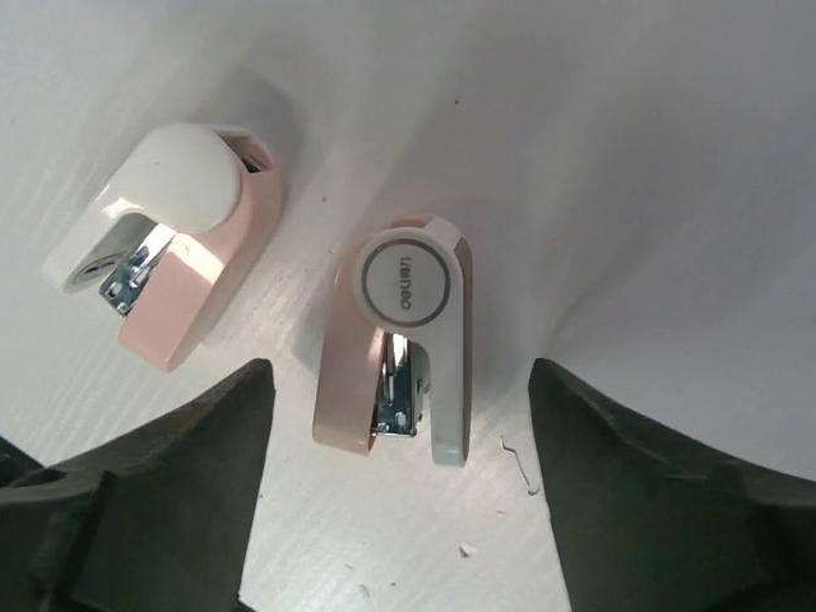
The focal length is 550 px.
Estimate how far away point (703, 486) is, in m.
0.068
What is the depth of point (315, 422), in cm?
14.5
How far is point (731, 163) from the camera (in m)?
0.134
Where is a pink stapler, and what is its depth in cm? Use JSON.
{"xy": [176, 223], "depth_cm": 12.9}
